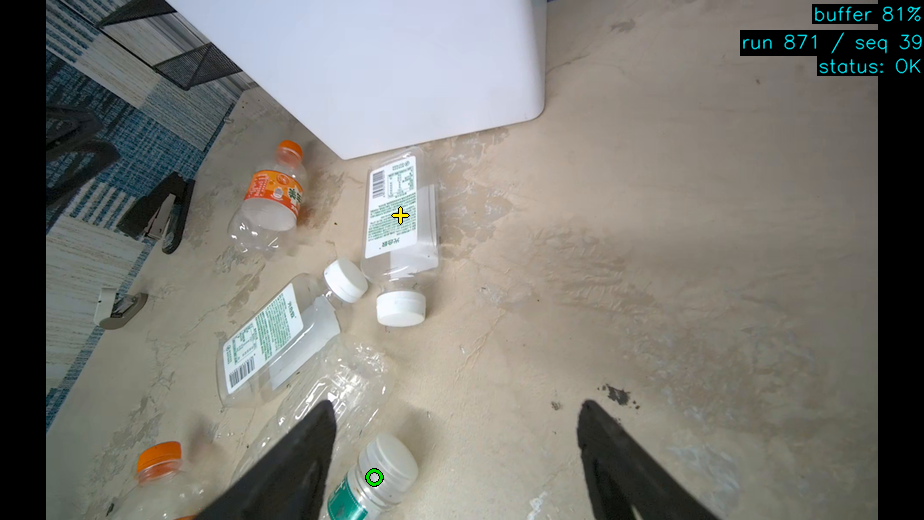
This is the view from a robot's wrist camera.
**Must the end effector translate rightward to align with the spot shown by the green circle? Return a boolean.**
False

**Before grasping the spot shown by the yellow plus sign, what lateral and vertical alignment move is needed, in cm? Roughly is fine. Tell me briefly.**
Approximately 5 cm to the left and 0 cm up.

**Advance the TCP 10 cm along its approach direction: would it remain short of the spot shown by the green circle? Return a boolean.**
False

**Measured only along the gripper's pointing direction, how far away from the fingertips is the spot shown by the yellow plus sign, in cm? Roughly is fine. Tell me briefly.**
Roughly 19 cm.

